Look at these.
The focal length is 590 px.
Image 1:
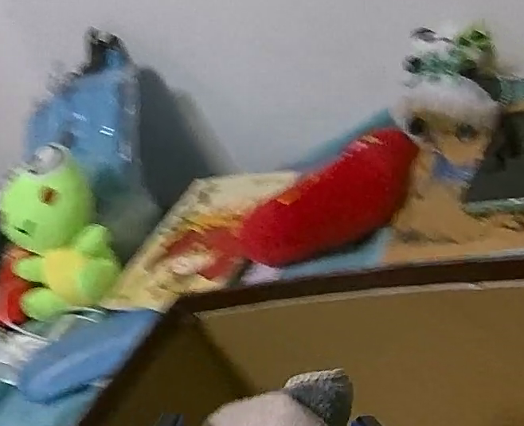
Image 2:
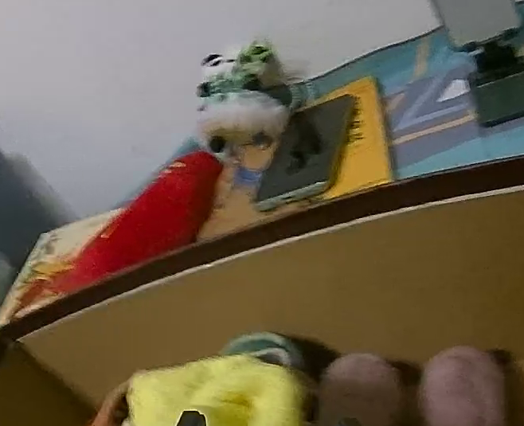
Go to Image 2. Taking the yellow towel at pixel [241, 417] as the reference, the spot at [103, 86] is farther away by 48.6 cm.
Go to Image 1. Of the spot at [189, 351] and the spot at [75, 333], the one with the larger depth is the spot at [75, 333].
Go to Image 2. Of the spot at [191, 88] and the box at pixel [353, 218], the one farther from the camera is the spot at [191, 88].
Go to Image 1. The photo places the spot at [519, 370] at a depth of 22.8 cm.
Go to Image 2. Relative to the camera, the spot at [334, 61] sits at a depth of 62.4 cm.
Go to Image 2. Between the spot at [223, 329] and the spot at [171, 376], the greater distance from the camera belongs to the spot at [223, 329].
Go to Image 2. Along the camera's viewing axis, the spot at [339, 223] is 25.8 cm out.
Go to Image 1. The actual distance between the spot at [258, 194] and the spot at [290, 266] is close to 12.6 cm.
